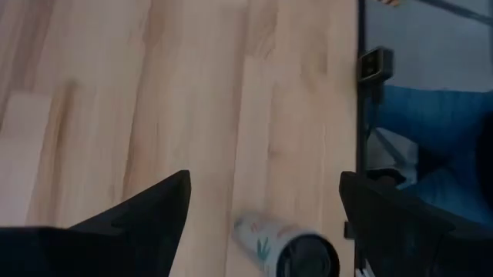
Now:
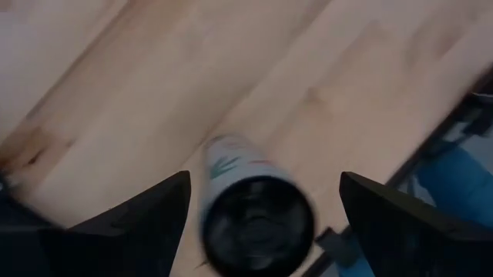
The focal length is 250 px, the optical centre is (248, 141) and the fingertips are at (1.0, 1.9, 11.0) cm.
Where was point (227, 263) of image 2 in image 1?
out of view
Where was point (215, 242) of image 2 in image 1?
out of view
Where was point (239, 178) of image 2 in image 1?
[279, 251]
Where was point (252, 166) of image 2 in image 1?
[281, 239]
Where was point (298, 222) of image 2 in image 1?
[329, 263]
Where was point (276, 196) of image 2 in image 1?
[304, 248]
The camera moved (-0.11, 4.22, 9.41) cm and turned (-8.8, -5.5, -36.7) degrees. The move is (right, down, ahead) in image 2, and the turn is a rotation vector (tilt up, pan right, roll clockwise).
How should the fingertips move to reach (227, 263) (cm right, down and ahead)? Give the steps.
Same point in image 1: out of view, so can't triangulate
Depth by eye ≈ 11.9 cm
Right of the camera = (x - centre x) · depth / focal length = (227 - 248) · 11.9 / 250 = -1.0 cm
Down from the camera = (y - centre y) · depth / focal length = (263 - 141) · 11.9 / 250 = 5.8 cm
Offset = (right, down, depth) - fingertips = (-1.0, 5.8, 11.9) - (1.0, 1.9, 11.0) = (-2.0, 3.9, 0.9) cm
Between the fingers? no
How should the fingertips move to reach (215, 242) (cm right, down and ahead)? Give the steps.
Same point in image 1: out of view, so can't triangulate
Depth by eye ≈ 11.8 cm
Right of the camera = (x - centre x) · depth / focal length = (215 - 248) · 11.8 / 250 = -1.6 cm
Down from the camera = (y - centre y) · depth / focal length = (242 - 141) · 11.8 / 250 = 4.8 cm
Offset = (right, down, depth) - fingertips = (-1.6, 4.8, 11.8) - (1.0, 1.9, 11.0) = (-2.6, 2.9, 0.8) cm
Between the fingers? no
